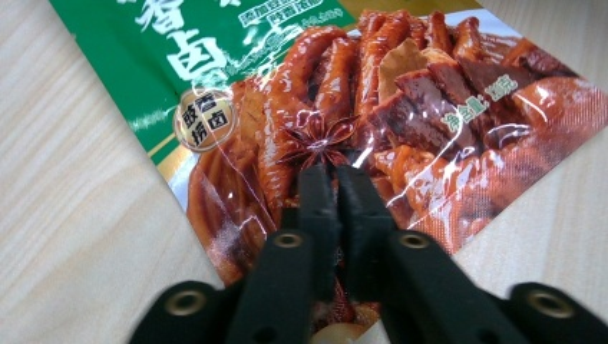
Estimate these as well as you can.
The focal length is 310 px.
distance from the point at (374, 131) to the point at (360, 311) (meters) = 0.06
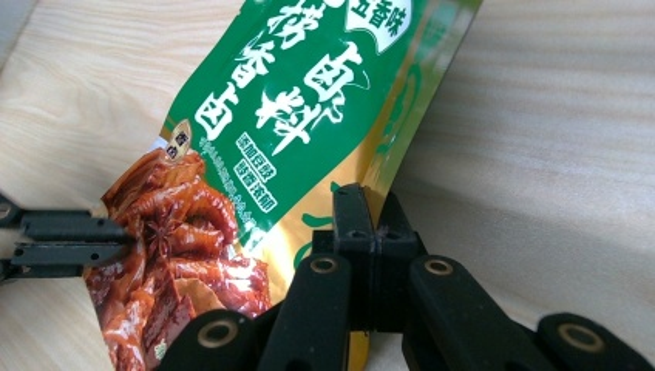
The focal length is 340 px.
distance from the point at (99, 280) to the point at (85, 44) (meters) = 0.19
